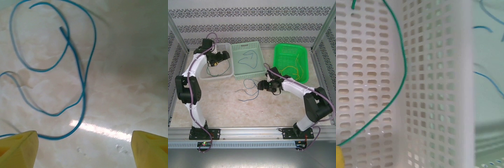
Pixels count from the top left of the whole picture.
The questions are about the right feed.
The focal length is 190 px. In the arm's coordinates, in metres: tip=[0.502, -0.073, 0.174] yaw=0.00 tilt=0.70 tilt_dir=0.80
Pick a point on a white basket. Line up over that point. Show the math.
White basket: at (429, 44)
Going straight down, the gripper lands at: (372, 119)
Gap right in the image ~ 0.042 m
Gap up in the image ~ 0.082 m
Image right, in the arm's axes = (cos(yaw), sin(yaw)) = (cos(0.00), sin(0.00)) = (1.000, 0.000)
Image up, in the arm's axes = (-sin(yaw), cos(yaw)) = (0.000, 1.000)
Move = gap right * image right + gap up * image up = 0.042 * (1.000, 0.000) + 0.082 * (0.000, 1.000) = (0.042, 0.082) m
Target = tip + move = (0.502, -0.073) + (0.042, 0.082) = (0.544, 0.009) m
Distance to move = sqrt(0.042**2 + 0.082**2) = 0.092 m
Lined up before the move (within 0.02 m)? 0.092 >= 0.02, so no
